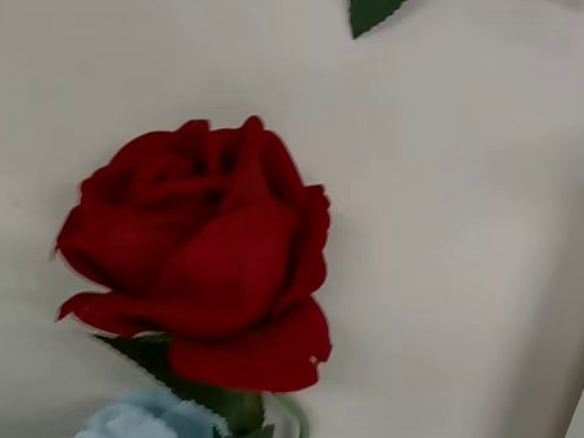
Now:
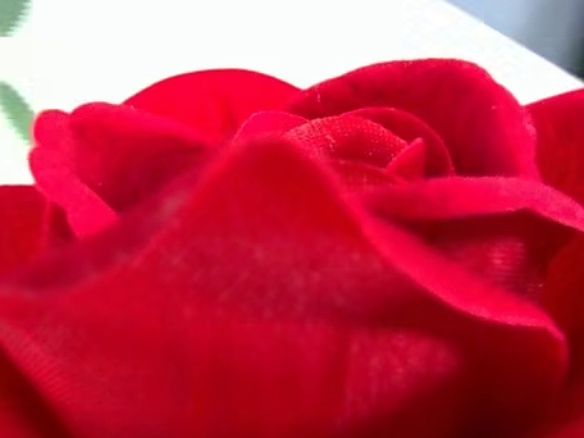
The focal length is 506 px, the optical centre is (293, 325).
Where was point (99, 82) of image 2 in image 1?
out of view
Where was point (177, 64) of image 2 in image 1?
out of view
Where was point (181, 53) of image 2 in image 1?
out of view
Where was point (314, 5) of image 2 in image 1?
out of view
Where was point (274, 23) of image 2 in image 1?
out of view
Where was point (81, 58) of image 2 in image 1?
out of view
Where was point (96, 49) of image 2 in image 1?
out of view
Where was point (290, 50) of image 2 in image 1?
out of view
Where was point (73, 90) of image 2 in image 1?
out of view
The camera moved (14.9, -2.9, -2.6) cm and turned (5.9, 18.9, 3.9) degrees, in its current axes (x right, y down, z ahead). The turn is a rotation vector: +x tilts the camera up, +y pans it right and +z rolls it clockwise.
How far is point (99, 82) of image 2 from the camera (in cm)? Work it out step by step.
Match in image 1: out of view, so can't triangulate
Estimated depth ≈ 24.5 cm
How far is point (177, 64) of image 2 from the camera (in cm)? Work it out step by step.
Match in image 1: out of view, so can't triangulate
Estimated depth ≈ 25.9 cm
